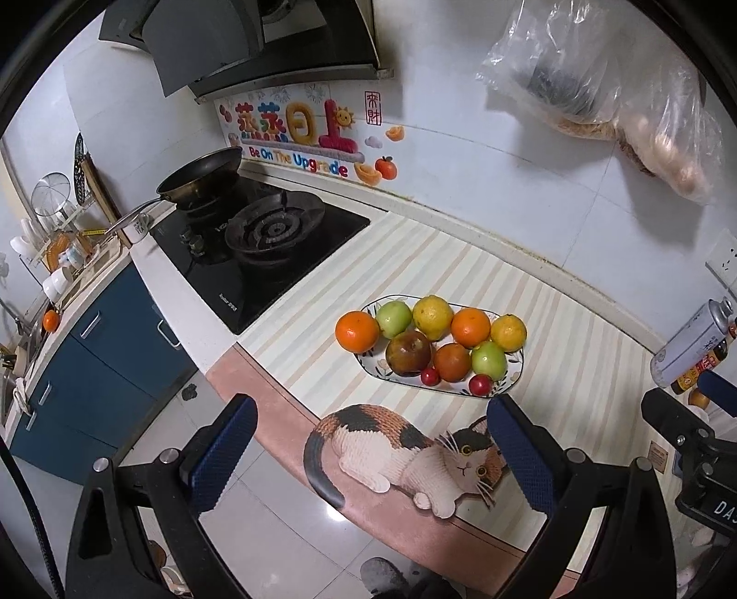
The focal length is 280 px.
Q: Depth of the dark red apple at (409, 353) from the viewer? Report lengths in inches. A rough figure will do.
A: 15 inches.
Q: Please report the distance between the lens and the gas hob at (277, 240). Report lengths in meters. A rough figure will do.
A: 0.60 meters.
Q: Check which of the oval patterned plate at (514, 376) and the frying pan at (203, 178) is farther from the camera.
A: The frying pan.
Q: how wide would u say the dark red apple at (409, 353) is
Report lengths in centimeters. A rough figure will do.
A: 6 centimeters.
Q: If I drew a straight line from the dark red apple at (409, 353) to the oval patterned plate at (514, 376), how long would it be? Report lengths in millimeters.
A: 171 millimeters.
